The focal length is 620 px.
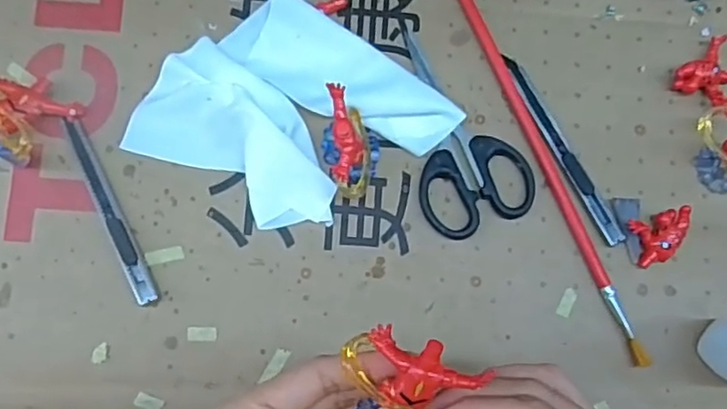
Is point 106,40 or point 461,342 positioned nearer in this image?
point 461,342

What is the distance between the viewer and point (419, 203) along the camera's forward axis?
1.200ft

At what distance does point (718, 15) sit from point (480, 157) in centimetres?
18.9

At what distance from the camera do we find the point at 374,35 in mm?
391

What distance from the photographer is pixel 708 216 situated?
36.8 centimetres

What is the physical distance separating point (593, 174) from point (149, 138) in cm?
26.6

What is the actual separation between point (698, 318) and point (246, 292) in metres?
0.266

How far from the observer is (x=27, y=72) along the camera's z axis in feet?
1.263

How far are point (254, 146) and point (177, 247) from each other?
73 millimetres

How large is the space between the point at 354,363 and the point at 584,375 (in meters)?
0.170

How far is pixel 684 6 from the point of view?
400mm

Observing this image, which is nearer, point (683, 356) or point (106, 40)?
point (683, 356)

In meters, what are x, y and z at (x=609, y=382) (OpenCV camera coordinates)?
(0.144, 0.104, 0.342)

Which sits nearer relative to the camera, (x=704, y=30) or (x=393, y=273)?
(x=393, y=273)

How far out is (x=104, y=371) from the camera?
34.4cm

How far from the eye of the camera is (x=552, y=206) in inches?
14.40

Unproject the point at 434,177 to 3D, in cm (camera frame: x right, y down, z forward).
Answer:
(4.4, -1.5, 36.6)

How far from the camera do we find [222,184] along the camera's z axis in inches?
14.54

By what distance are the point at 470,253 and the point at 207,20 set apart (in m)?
0.212

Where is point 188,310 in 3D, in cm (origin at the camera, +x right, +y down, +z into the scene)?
(-9.8, 6.1, 35.3)

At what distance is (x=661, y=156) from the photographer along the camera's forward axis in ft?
1.236
